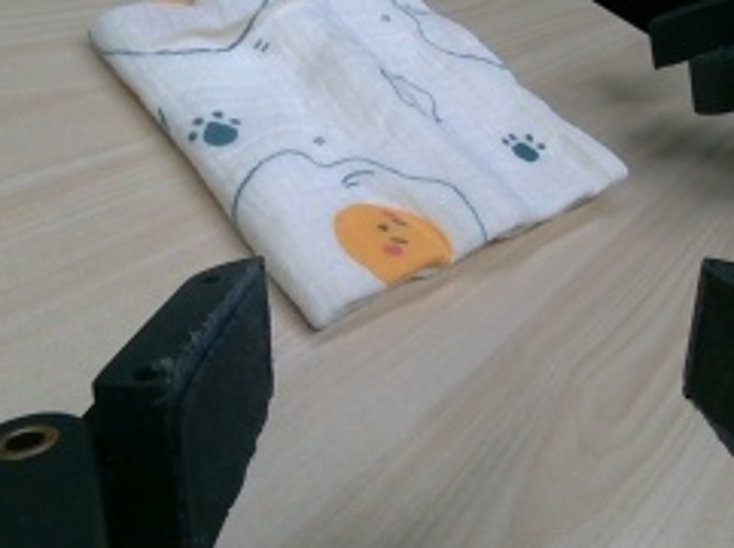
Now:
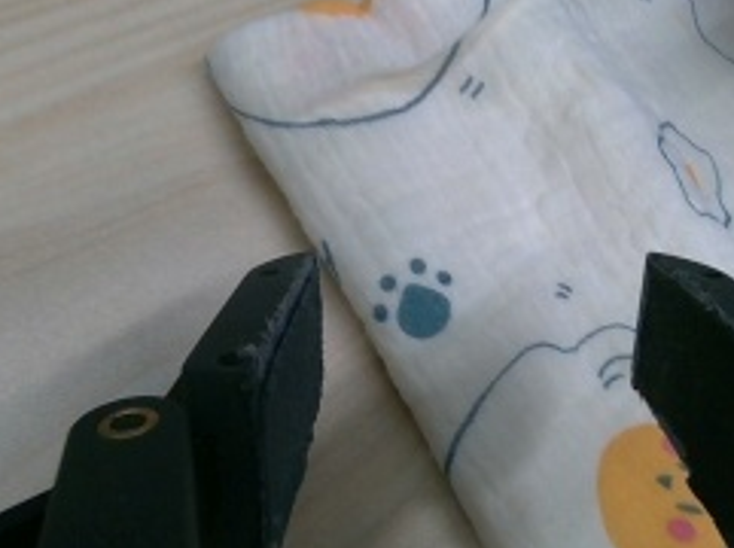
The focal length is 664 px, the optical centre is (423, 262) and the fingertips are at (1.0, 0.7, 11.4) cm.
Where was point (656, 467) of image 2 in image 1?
[376, 221]
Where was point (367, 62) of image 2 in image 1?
[190, 23]
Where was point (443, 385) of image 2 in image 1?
[229, 164]
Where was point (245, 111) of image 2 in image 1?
[111, 50]
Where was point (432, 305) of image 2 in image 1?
[226, 131]
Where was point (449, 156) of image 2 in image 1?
[245, 75]
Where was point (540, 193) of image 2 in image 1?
[306, 96]
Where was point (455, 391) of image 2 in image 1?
[237, 167]
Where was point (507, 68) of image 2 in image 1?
[283, 34]
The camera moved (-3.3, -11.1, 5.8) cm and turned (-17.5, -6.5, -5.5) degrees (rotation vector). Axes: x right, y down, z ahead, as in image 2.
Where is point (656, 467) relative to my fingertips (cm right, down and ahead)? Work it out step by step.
Same point in image 1: (376, 221)
Lens distortion: small
Without the rotation = (376, 221) rotated by (17.5, 6.5, 5.5) degrees = (466, 6)
Shift in y = 6 - 467 = -461 px
Pixels from centre = 6 - 262 = -256 px
Depth = (focal length * move down - pixels from centre * move ahead) / shift = (664 * (-11.1) - (-256) * 5.8) / (-461) = (-7370.4 - (-1484.8)) / (-461) = -5885.6 / (-461) = 12.8 cm
Right of the camera = (x - centre x) * depth / focal length = (656 - 423) * 12.8 / 664 = 4.5 cm
Down from the camera = (y - centre y) * depth / focal length = (467 - 262) * 12.8 / 664 = 4.0 cm
Offset = (right, down, depth) - fingertips = (4.5, 4.0, 12.8) - (1.0, 0.7, 11.4) = (3.5, 3.3, 1.4) cm
Between the fingers? no
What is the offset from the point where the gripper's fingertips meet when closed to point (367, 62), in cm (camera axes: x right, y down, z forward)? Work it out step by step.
Same point in image 1: (190, 23)
Lens distortion: small
Without the rotation = (190, 23) rotated by (17.5, 6.5, 5.5) degrees = (276, -252)
Shift in y = -252 - 62 = -314 px
Pixels from centre = -252 - 262 = -514 px
Depth = (focal length * move down - pixels from centre * move ahead) / shift = (664 * (-11.1) - (-514) * 5.8) / (-314) = (-7370.4 - (-2981.2)) / (-314) = -4389.2 / (-314) = 14.0 cm
Right of the camera = (x - centre x) * depth / focal length = (367 - 423) * 14.0 / 664 = -1.2 cm
Down from the camera = (y - centre y) * depth / focal length = (62 - 262) * 14.0 / 664 = -4.2 cm
Offset = (right, down, depth) - fingertips = (-1.2, -4.2, 14.0) - (1.0, 0.7, 11.4) = (-2.2, -4.9, 2.6) cm
Between the fingers? no
